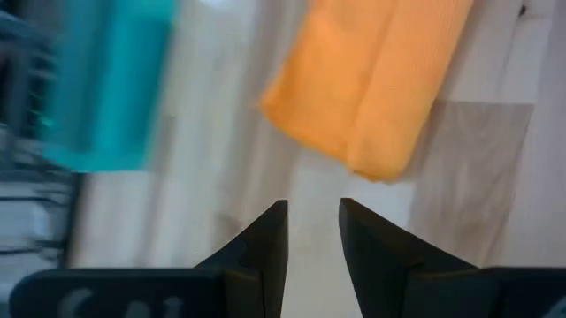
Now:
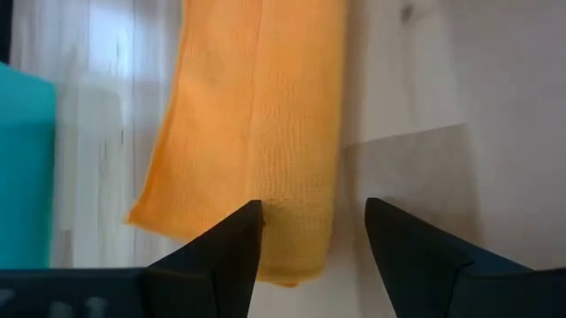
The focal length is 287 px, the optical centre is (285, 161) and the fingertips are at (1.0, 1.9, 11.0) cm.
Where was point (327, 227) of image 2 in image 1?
[410, 148]
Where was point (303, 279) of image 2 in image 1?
[381, 181]
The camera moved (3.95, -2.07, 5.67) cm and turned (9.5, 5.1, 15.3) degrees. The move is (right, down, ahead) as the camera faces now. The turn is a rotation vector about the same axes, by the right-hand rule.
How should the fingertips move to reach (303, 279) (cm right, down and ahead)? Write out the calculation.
Same point in image 1: (381, 181)
Lens distortion: small
With the camera's turn undone = (381, 181) rotated by (-9.5, -5.1, -15.3) degrees = (363, 205)
Parallax in y = 205 - 279 = -74 px
Pixels from centre = 205 - 161 = 44 px
Depth = (focal length * move down - pixels from centre * move ahead) / parallax = (287 * (-2.07) - 44 * 5.67) / (-74) = (-594.09 - 249.48) / (-74) = -843.57 / (-74) = 11.4 cm
Right of the camera = (x - centre x) * depth / focal length = (303 - 285) * 11.4 / 287 = 0.7 cm
Down from the camera = (y - centre y) * depth / focal length = (279 - 161) * 11.4 / 287 = 4.7 cm
From the fingertips = (right, down, depth) - fingertips = (0.7, 4.7, 11.4) - (1.0, 1.9, 11.0) = (-0.3, 2.8, 0.4) cm
Between the fingers? no
